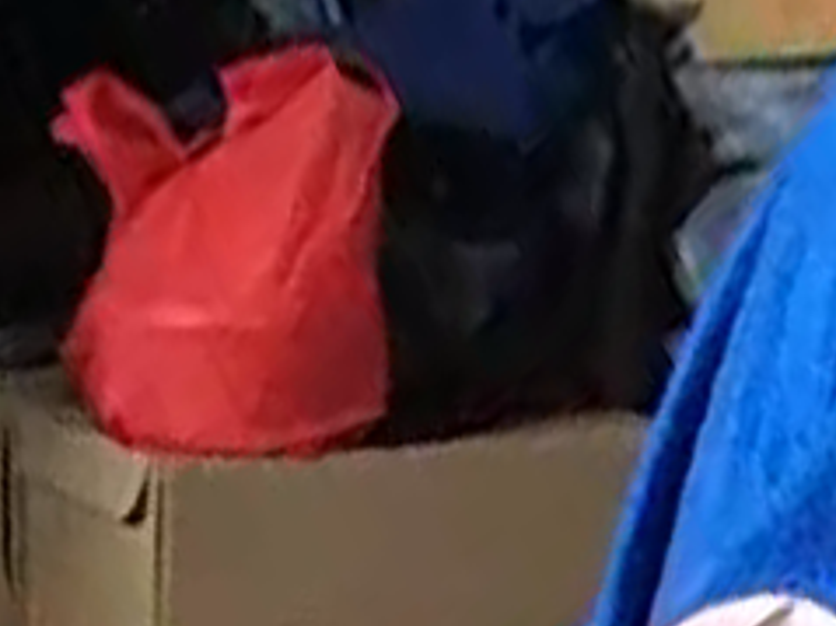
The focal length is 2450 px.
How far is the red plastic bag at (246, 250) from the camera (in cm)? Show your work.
Opposite edges: (254, 55), (254, 457)
True span ~ 19.7 cm
Apparent span = 457 - 55 = 402 px
Distance = focal length * true span / apparent span = 2450 * 19.7 / 402 = 120.1 cm
